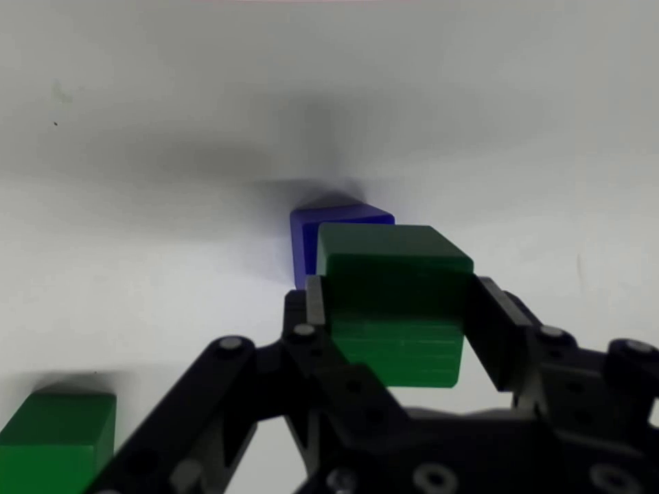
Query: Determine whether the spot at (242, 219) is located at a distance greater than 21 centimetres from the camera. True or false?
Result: true
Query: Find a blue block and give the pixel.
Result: (339, 213)
